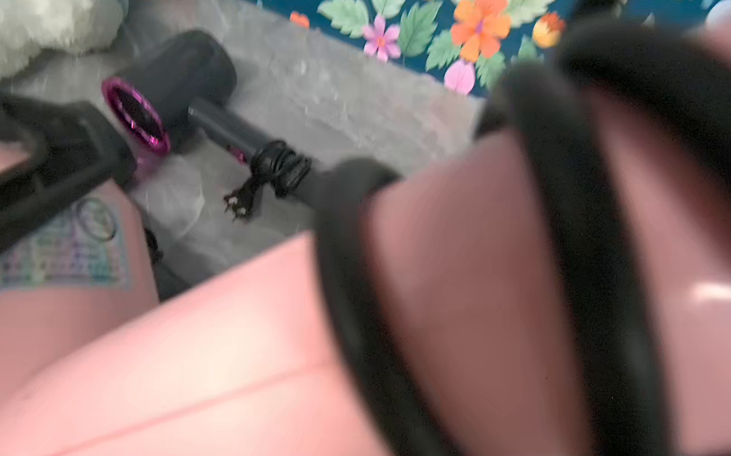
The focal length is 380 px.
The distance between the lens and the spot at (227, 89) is 40.2 cm.
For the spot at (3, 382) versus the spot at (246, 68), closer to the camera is the spot at (3, 382).
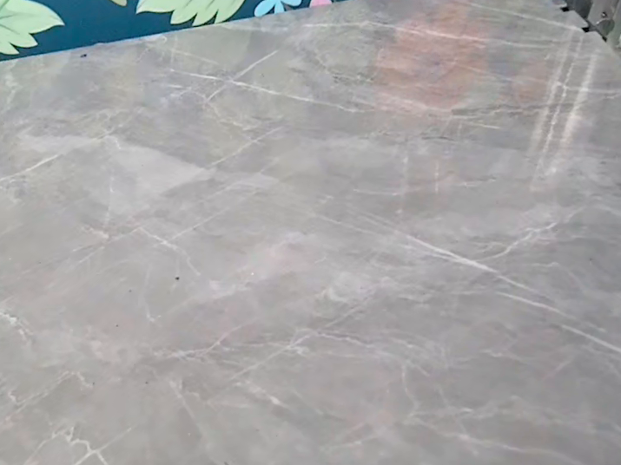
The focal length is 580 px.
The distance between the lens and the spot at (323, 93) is 35.9 cm.
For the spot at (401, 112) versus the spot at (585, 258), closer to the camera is the spot at (585, 258).
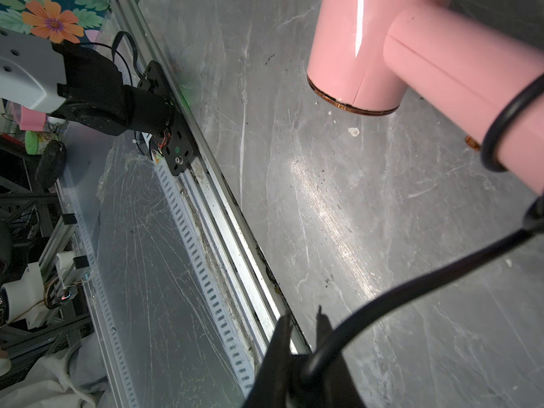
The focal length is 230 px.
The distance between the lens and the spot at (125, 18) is 50.7 cm.
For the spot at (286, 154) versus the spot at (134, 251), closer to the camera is the spot at (286, 154).
